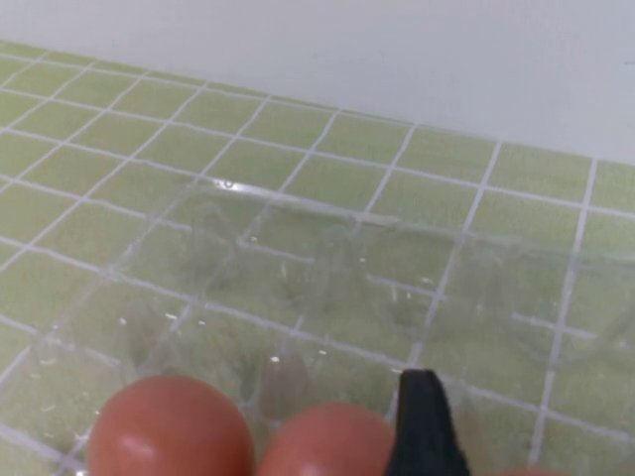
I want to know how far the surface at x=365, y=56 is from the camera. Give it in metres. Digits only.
0.354
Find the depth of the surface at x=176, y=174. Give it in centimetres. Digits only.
34.2
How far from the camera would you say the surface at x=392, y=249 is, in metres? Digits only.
0.291
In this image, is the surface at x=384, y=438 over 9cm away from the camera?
yes
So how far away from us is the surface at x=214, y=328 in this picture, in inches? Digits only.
10.1
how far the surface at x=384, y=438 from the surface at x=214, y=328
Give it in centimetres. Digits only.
11.2
